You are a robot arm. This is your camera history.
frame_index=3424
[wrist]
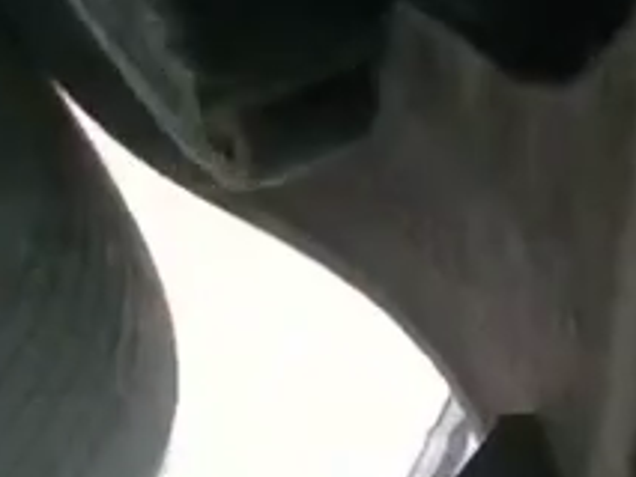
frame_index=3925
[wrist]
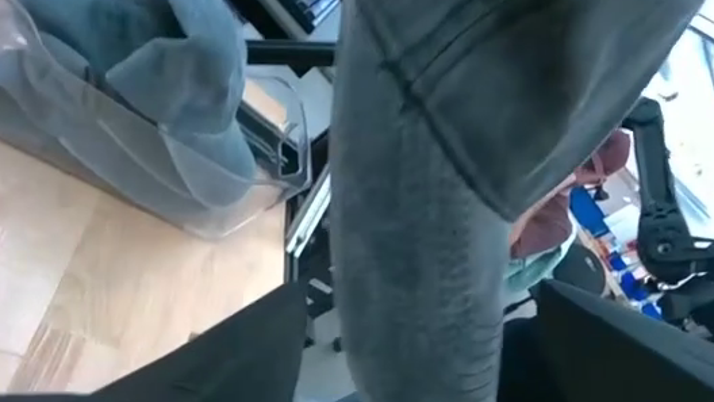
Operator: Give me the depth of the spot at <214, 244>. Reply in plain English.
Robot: The depth is 16.2 in.
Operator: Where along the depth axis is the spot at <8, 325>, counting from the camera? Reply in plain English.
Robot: The spot at <8, 325> sits about 9.8 in away.
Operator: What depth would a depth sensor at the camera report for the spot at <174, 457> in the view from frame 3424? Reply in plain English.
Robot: The depth is 8.1 in.
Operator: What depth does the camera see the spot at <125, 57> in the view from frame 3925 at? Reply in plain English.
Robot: The spot at <125, 57> in the view from frame 3925 sits about 11.4 in away.
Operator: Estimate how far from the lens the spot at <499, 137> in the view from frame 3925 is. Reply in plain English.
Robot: Estimated at 3.8 in.
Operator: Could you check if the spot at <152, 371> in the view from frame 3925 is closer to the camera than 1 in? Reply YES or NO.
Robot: NO
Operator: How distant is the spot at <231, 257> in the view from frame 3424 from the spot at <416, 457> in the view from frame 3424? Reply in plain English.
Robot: Around 3.0 in, point to point.
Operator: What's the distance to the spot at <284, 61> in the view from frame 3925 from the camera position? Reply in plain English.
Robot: Maybe 18.3 in.
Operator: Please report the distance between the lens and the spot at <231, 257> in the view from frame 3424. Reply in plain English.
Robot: The spot at <231, 257> in the view from frame 3424 sits about 8.7 in away.
